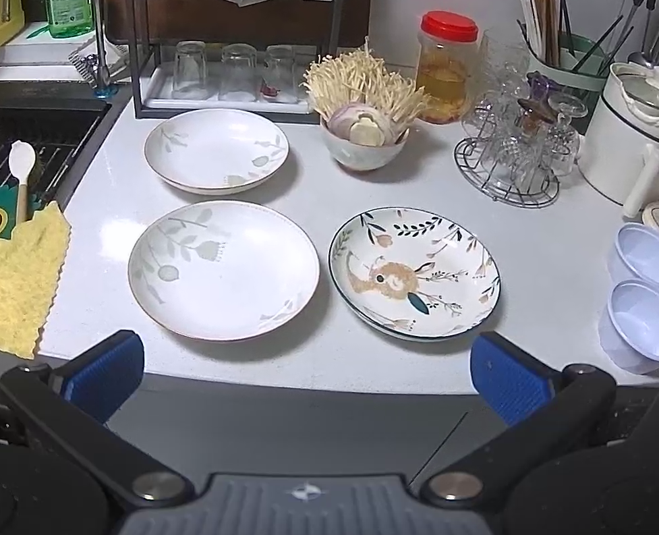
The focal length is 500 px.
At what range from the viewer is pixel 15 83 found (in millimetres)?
745

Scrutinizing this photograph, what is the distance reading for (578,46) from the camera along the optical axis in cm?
77.5

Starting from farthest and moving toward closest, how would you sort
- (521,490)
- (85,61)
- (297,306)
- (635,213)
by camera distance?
1. (85,61)
2. (635,213)
3. (297,306)
4. (521,490)

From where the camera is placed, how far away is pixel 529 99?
0.618m

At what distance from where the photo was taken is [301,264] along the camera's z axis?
505 millimetres

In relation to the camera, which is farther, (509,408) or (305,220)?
(305,220)

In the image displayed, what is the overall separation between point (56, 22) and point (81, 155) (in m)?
0.371

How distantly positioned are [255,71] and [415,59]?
0.931 ft

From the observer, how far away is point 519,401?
0.112 metres

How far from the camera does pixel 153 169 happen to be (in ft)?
1.850

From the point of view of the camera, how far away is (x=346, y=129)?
0.597 metres

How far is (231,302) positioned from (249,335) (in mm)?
52

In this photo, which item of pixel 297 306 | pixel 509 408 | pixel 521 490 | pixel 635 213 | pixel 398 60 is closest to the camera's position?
pixel 521 490

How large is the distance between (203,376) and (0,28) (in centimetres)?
80.1

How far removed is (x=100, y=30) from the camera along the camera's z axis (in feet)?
2.184

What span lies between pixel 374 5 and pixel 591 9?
15.80 inches

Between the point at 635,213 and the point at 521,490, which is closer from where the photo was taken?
the point at 521,490

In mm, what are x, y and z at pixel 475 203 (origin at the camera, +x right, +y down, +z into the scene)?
(195, -83, 656)

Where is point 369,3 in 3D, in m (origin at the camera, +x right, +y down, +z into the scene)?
(0.069, -0.427, 0.745)

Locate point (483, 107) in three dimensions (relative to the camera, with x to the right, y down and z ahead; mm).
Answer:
(225, -226, 683)

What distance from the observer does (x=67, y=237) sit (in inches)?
20.31

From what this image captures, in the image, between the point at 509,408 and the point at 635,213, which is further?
the point at 635,213

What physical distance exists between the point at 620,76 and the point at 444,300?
483mm
